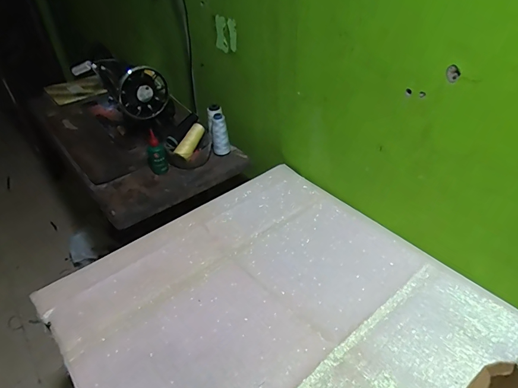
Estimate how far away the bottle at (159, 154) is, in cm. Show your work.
Edges: (150, 129), (160, 174)
Physical span: about 12.0 cm
Apparent span = sqrt((160 - 150)^2 + (174 - 129)^2) = 46 px
Focal length: about 370 px
Depth = focal length * physical span / apparent span = 370 * 12.0 / 46 = 96.5 cm
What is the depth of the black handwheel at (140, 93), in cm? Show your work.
Edges: (143, 65), (143, 120)
Physical span: about 14.1 cm
Apparent span = 120 - 65 = 55 px
Depth = focal length * physical span / apparent span = 370 * 14.1 / 55 = 94.9 cm
